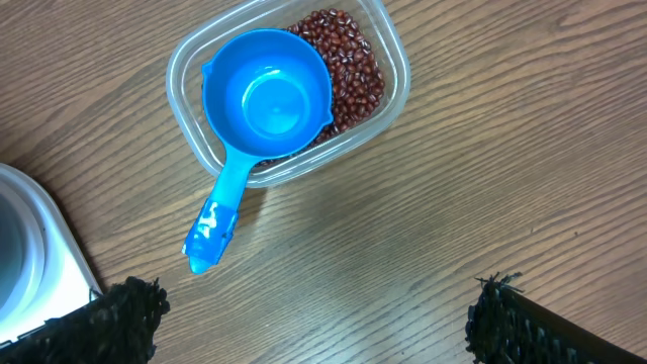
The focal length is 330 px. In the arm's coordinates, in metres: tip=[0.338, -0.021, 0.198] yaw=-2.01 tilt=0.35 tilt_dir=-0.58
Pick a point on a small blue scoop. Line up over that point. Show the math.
Small blue scoop: pixel (266, 86)
Spot straight below the gripper: (310, 200)
Error right in the image ≈ -0.035 m
Error up in the image ≈ 0.096 m
Image right, in the arm's axes = (cos(yaw), sin(yaw)) = (cos(-2.01), sin(-2.01)) = (-0.425, -0.905)
Image up, in the arm's axes = (-sin(yaw), cos(yaw)) = (0.905, -0.425)
Move = error right × image right + error up × image up = -0.035 × (-0.425, -0.905) + 0.096 × (0.905, -0.425) = (0.102, -0.009) m
Target = tip + move = (0.338, -0.021) + (0.102, -0.009) = (0.440, -0.030) m
Length of the move = √(0.102² + (-0.009)²) = 0.102 m
Already lined up (within 0.02 m)? 0.102 ≥ 0.02, so no
